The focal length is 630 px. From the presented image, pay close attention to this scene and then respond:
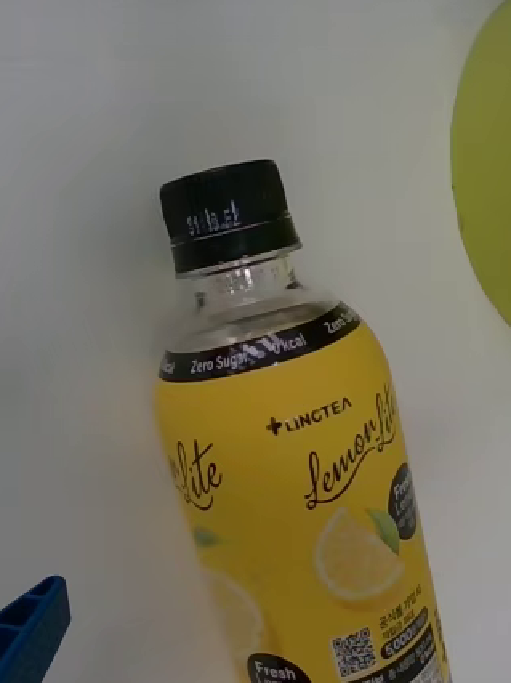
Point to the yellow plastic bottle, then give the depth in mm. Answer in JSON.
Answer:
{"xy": [311, 563], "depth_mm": 144}

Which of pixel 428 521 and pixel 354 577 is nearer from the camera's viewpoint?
pixel 354 577

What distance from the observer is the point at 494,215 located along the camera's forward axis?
0.792ft

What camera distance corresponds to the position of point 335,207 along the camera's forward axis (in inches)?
8.72

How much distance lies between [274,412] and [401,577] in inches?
2.25

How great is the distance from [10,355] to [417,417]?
0.152m

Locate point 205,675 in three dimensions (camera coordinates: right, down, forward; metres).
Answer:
(-0.016, 0.109, 0.197)

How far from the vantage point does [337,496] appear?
0.469ft

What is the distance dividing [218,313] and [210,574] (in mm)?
68

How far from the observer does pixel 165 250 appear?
7.43 inches

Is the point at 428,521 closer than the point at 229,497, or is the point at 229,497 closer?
the point at 229,497

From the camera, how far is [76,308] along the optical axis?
0.574 ft

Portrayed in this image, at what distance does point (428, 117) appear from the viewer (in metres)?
0.245

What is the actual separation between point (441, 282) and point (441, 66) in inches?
3.24

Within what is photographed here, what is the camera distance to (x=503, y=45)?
9.44 inches

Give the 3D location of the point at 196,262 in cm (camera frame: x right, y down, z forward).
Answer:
(-1.4, -1.8, 15.2)

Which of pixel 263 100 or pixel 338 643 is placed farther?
pixel 263 100

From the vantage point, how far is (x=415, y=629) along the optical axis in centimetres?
15.7
